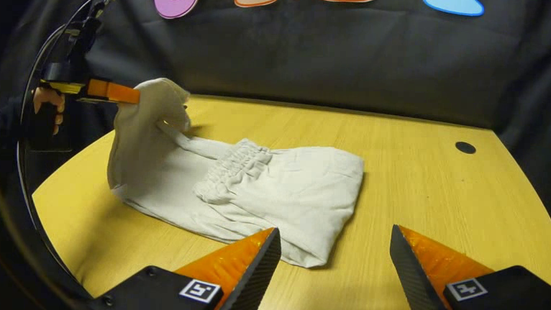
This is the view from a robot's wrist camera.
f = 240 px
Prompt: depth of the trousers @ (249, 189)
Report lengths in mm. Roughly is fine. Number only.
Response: 352

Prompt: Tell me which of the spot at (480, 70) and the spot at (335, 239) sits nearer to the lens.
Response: spot at (335, 239)

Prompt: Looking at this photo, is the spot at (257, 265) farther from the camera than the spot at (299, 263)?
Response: No.

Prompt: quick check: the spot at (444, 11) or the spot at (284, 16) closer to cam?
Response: spot at (444, 11)

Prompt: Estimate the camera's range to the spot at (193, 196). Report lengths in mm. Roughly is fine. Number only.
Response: 370

